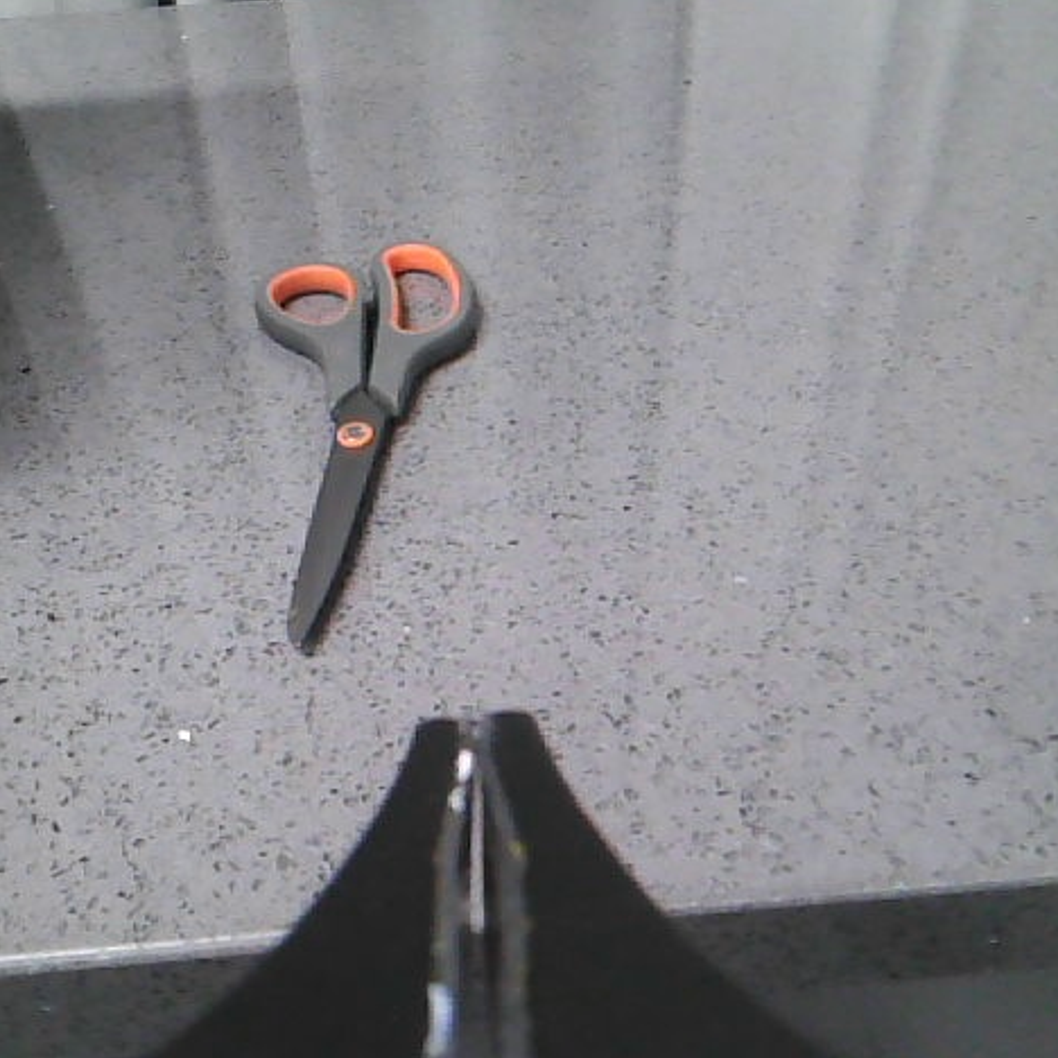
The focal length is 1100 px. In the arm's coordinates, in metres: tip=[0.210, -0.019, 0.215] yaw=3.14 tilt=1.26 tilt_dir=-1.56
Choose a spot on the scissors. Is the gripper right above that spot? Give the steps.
Scissors: at (353, 405)
Where the gripper would land: below the image
Gap right in the image: about -0.040 m
Gap up in the image: about 0.218 m
Image right, in the arm's axes = (cos(yaw), sin(yaw)) = (cos(3.14), sin(3.14)) = (-1.000, 0.002)
Image up, in the arm's axes = (-sin(yaw), cos(yaw)) = (-0.002, -1.000)
Move = gap right * image right + gap up * image up = -0.040 * (-1.000, 0.002) + 0.218 * (-0.002, -1.000) = (0.040, -0.218) m
New position = tip + move = (0.210, -0.019) + (0.040, -0.218) = (0.250, -0.237) m
Distance to move = sqrt(0.040^2 + (-0.218)^2) = 0.222 m
Lined up (within 0.02 m)? 0.222 >= 0.02, so no
